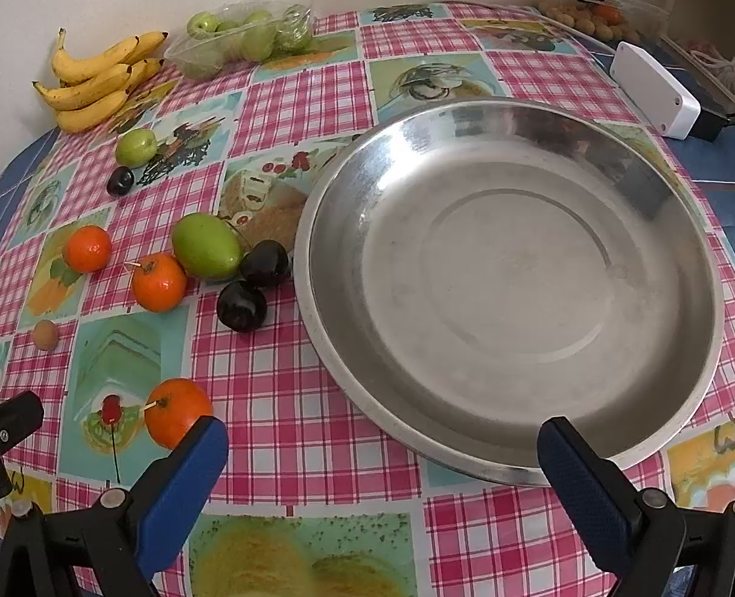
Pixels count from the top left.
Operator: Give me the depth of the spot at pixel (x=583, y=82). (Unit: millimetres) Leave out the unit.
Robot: 278
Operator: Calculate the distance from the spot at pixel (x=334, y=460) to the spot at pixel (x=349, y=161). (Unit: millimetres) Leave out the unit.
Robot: 162
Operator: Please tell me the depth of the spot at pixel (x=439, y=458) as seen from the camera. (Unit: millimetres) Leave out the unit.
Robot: 126
